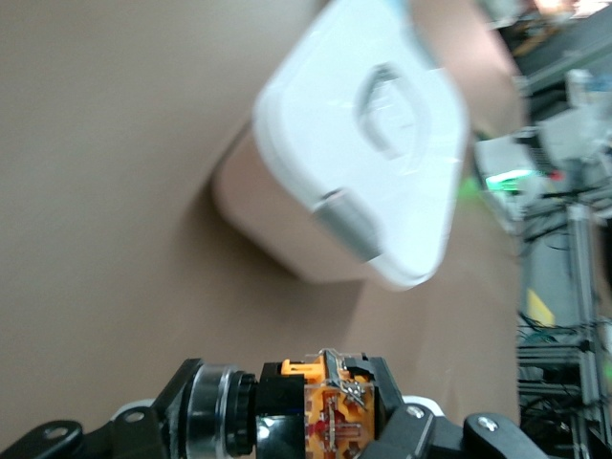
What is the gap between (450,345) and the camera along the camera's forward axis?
2.125 ft

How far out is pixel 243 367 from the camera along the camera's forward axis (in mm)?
146

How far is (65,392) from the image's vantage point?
0.927 ft

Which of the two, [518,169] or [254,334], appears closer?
[254,334]

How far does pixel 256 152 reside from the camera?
0.30m

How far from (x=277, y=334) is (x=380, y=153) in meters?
0.23

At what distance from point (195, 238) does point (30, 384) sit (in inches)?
7.06

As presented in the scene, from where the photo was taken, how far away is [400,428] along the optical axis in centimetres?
10.1

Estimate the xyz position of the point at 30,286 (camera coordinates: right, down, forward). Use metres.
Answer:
(-0.217, 0.041, 0.285)

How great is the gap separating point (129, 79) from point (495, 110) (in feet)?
3.68

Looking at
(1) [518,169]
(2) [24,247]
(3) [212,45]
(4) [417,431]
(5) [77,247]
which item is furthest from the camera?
(1) [518,169]

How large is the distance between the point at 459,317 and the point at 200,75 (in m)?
0.59

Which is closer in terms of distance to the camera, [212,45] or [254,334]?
[254,334]

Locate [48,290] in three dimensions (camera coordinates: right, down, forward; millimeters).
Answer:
(-207, 45, 292)

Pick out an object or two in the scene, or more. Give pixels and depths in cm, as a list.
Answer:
- orange switch (329, 413): 11.5 cm

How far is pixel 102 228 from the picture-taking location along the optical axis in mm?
330

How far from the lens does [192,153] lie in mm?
409

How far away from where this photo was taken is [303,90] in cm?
30.4
